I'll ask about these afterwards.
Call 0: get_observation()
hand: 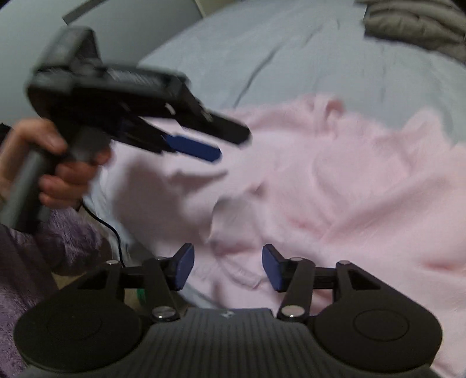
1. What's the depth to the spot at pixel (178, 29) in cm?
156.8cm
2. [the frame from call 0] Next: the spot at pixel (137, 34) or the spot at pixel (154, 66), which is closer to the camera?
The spot at pixel (154, 66)
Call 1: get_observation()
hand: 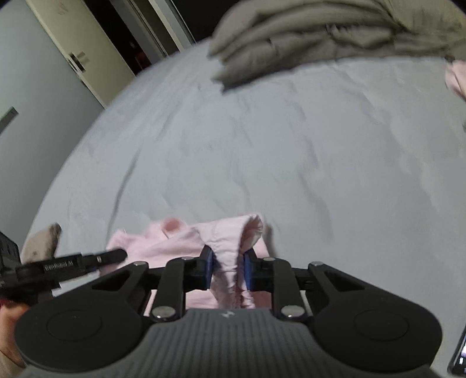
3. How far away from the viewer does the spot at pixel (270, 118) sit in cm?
37.7cm
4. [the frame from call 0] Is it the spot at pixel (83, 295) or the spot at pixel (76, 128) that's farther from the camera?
The spot at pixel (76, 128)
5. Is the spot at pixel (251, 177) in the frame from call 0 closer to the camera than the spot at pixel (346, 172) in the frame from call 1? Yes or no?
Yes
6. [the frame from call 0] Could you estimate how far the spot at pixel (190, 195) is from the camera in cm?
22.5cm
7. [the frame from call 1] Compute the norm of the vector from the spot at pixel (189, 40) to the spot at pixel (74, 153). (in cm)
183.4cm
